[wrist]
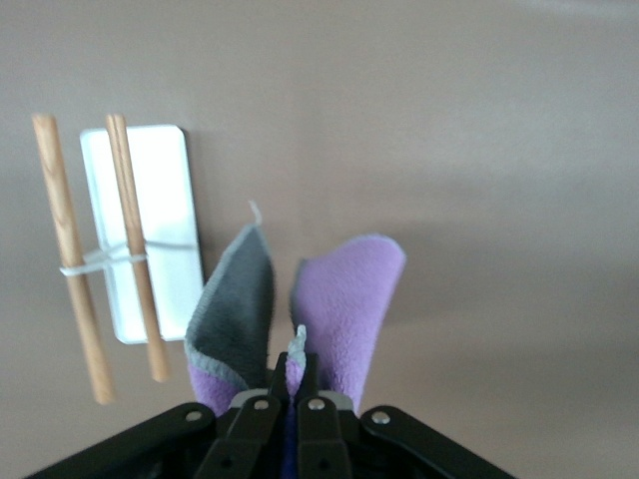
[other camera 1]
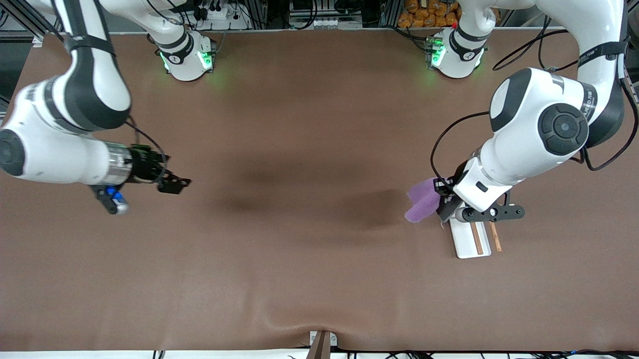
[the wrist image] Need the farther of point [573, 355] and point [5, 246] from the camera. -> point [573, 355]
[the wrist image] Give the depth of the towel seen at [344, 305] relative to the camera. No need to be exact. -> 0.23 m
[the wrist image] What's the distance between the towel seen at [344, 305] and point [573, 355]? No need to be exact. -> 0.43 m
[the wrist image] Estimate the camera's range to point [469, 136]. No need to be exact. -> 0.44 m
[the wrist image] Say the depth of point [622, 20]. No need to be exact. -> 0.42 m
